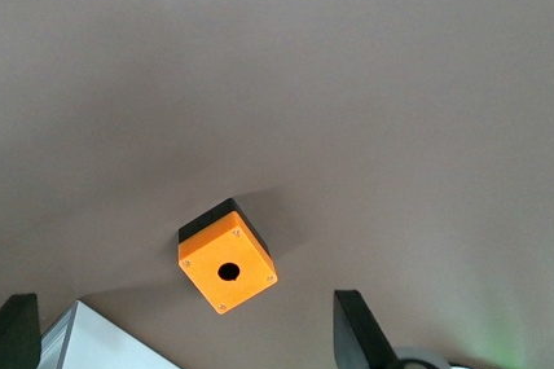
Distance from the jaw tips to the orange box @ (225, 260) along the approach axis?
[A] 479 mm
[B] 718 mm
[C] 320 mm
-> C
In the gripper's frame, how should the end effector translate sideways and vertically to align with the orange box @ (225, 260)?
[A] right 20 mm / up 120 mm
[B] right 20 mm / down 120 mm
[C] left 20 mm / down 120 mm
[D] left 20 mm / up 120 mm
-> B
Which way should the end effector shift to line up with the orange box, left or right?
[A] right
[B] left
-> A
